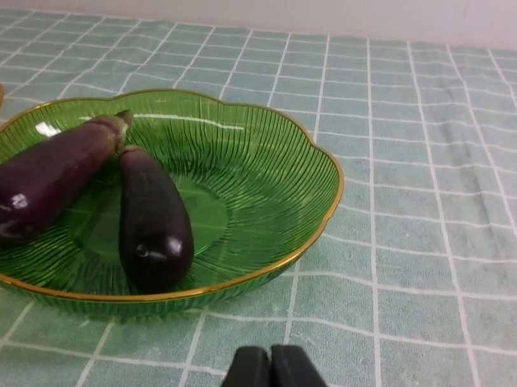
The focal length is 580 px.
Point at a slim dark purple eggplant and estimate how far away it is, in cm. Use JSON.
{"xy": [30, 188], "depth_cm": 34.2}
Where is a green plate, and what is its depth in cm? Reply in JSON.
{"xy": [257, 179], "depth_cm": 42.6}
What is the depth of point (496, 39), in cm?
69.3
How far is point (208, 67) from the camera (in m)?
0.616
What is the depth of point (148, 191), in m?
0.343
